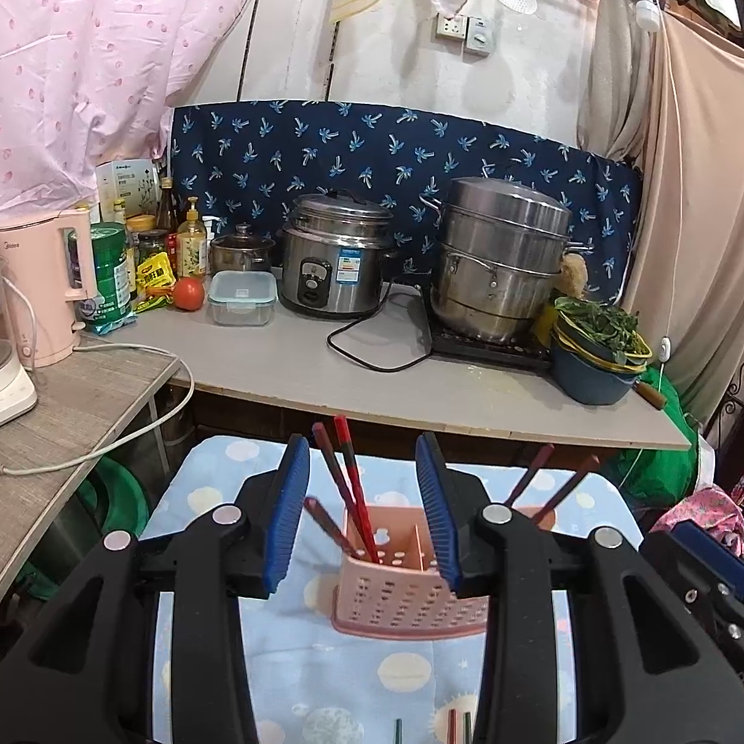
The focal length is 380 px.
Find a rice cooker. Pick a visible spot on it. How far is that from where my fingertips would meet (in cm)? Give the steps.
Where the fingertips would meet: pixel (360, 442), depth: about 13.1 cm
Rice cooker: pixel (335, 258), depth: about 78.4 cm
Forward = object depth - fingertip depth = 78.4 - 13.1 = 65.3 cm
Right of the fingertips: about -5.5 cm
Down from the fingertips: about -21.4 cm
Distance = sqrt(forward^2 + right^2 + down^2) = sqrt(65.3^2 + (-5.5)^2 + (-21.4)^2) = 68.9 cm
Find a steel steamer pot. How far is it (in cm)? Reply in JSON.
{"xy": [502, 265], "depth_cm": 67.7}
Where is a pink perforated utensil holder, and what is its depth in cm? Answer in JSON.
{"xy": [409, 595], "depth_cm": 25.0}
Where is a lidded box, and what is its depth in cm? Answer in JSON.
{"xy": [242, 297], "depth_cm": 74.4}
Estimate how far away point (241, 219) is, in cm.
109.7
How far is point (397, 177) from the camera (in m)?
0.968
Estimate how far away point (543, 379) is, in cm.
76.1
